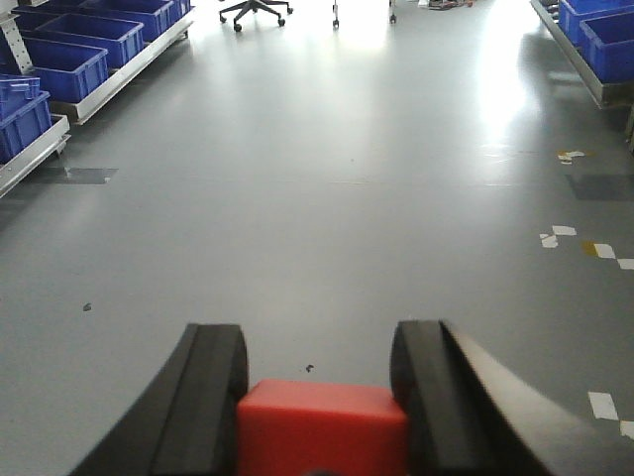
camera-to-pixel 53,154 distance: 2.44 metres
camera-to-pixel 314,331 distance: 1.40 metres
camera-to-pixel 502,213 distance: 1.75 metres
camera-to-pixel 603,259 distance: 1.52 metres
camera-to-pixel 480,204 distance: 1.81 metres
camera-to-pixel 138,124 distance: 2.65 metres
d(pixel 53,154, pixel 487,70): 2.36 metres
